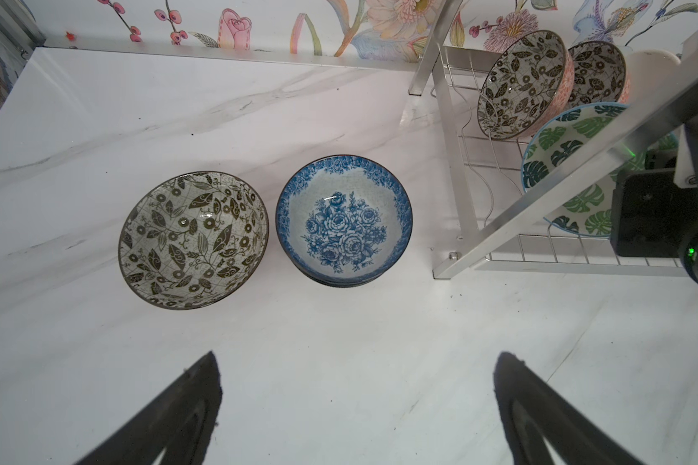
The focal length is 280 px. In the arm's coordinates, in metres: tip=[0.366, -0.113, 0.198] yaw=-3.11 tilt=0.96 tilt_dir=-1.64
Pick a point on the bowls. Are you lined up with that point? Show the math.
Bowls: pixel (343, 221)
Where the gripper would land if it went straight down: (328, 369)
Offset right in the image ≈ 0.007 m
Offset up in the image ≈ 0.127 m
Image right, in the arm's axes = (cos(yaw), sin(yaw)) = (cos(-3.11), sin(-3.11)) = (-1.000, -0.032)
Image up, in the arm's axes = (-sin(yaw), cos(yaw)) = (0.032, -1.000)
Move = offset right × image right + offset up × image up = 0.007 × (-1.000, -0.032) + 0.127 × (0.032, -1.000) = (-0.003, -0.127) m
Target = tip + move = (0.366, -0.113) + (-0.003, -0.127) = (0.363, -0.240) m
Distance to move = √((-0.003)² + (-0.127)²) = 0.127 m
Lined up (within 0.02 m)? 0.127 ≥ 0.02, so no
